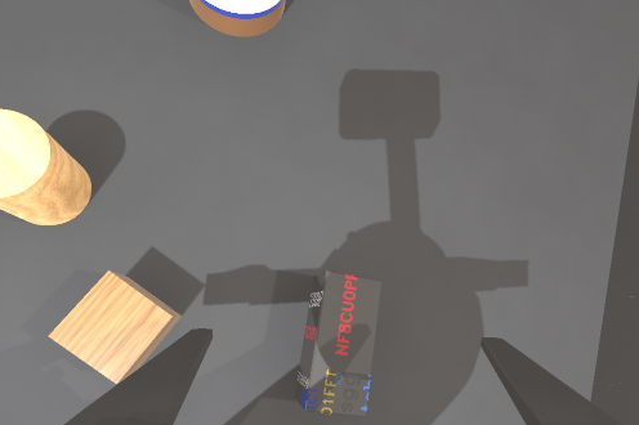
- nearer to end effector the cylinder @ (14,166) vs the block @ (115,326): block
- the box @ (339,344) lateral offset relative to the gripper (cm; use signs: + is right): -0.2
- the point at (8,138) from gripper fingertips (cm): 14.9
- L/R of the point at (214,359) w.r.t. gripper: left
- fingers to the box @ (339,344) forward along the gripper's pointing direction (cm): 3.2
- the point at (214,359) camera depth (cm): 19.7
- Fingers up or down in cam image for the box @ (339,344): down
